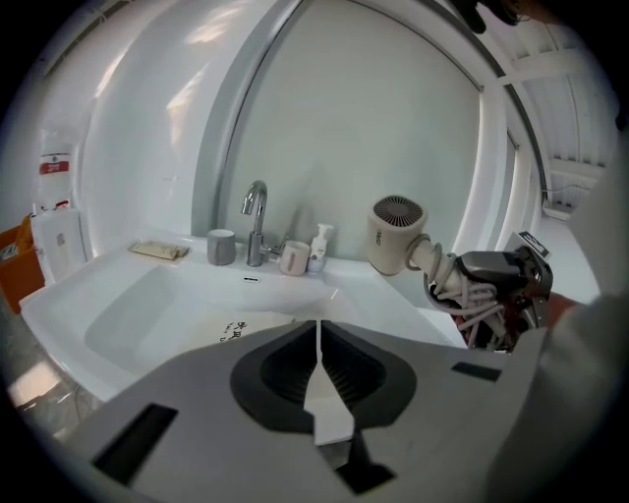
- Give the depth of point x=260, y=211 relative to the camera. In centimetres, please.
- 40 centimetres
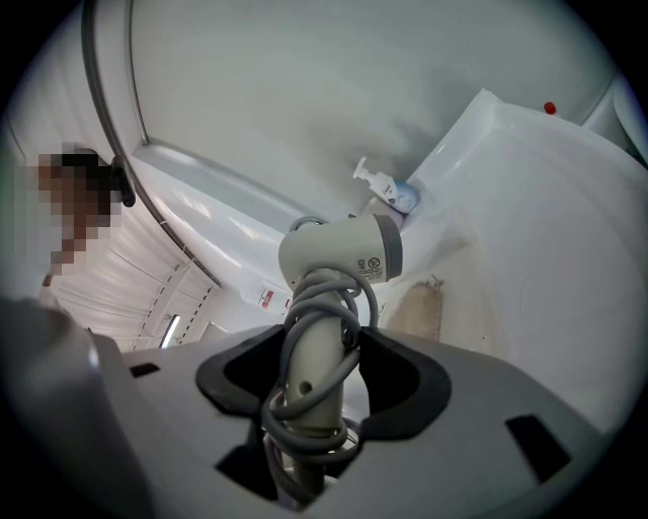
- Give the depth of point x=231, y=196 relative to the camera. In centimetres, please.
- 71 centimetres
